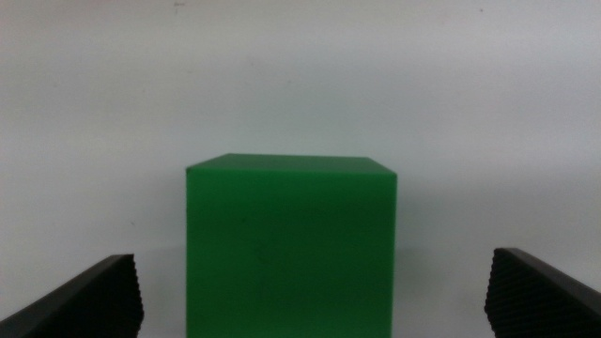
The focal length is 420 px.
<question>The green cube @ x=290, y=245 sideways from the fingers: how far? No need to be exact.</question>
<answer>1 centimeter left.</answer>
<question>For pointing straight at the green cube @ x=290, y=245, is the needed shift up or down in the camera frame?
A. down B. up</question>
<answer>B.</answer>
